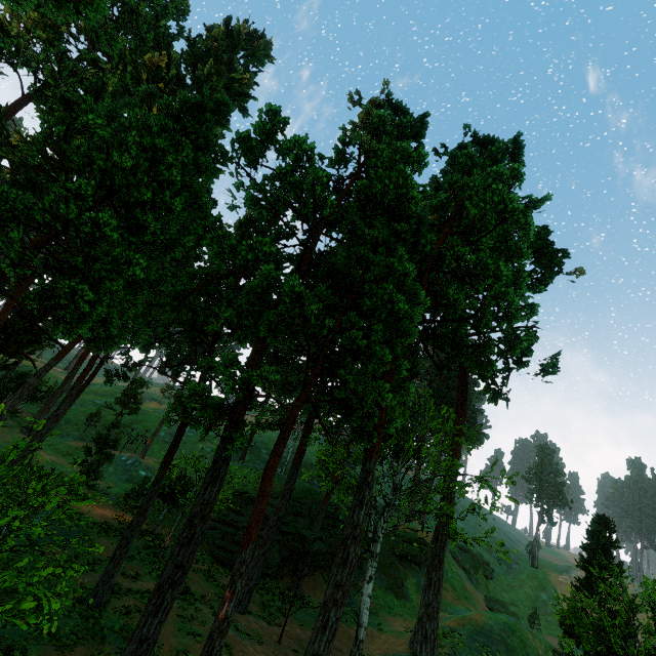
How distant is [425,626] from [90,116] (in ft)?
116

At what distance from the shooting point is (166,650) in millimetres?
13508

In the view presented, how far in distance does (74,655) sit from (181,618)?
194 inches

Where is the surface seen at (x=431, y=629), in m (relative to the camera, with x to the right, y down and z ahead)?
(7.64, 22.38, 24.31)

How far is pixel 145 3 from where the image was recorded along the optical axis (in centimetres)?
4097

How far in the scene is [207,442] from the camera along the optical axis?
57375mm

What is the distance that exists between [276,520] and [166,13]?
194ft

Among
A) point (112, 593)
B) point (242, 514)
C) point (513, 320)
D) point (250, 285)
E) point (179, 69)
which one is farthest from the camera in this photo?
point (179, 69)

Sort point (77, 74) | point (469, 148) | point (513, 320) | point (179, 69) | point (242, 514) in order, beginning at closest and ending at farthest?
point (513, 320) < point (469, 148) < point (242, 514) < point (77, 74) < point (179, 69)

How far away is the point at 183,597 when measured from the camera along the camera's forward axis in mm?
18562

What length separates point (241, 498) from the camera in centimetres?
3228

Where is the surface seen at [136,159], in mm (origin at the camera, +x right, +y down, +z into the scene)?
(-7786, -6868, 13359)

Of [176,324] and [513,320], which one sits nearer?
[176,324]

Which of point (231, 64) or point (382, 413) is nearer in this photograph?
point (382, 413)

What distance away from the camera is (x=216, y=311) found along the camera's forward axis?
14781 mm

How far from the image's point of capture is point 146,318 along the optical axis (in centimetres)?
1822

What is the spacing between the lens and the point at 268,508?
1236 inches

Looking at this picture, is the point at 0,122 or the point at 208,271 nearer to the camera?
the point at 208,271

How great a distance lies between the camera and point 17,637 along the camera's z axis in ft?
39.1

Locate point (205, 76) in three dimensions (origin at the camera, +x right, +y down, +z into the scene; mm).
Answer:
(-16700, -34308, 44719)

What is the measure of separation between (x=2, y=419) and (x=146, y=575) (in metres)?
16.0

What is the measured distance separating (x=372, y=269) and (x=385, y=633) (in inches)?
1232

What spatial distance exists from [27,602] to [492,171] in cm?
3044
